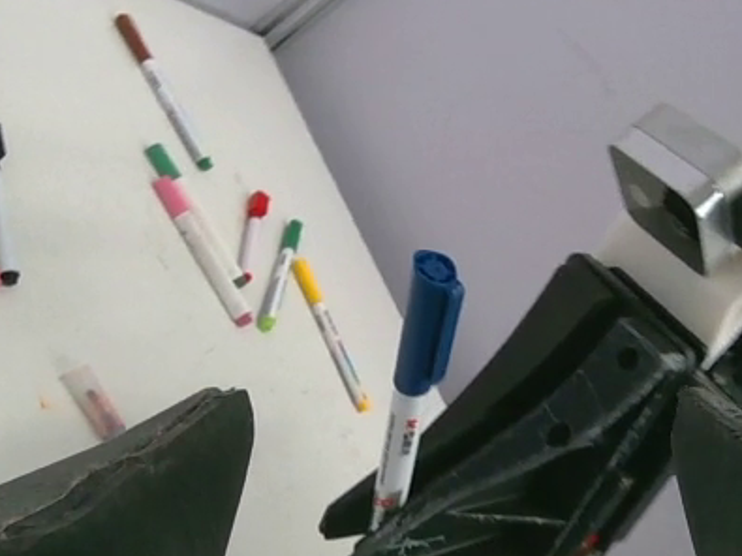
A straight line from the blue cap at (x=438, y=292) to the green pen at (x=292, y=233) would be 0.49 m long.
